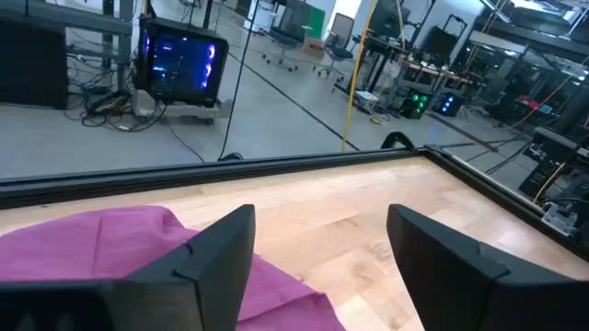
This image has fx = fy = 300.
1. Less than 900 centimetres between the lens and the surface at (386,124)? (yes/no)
Yes
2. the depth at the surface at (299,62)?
516 centimetres
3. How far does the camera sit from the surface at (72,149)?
166 centimetres
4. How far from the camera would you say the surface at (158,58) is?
192 centimetres
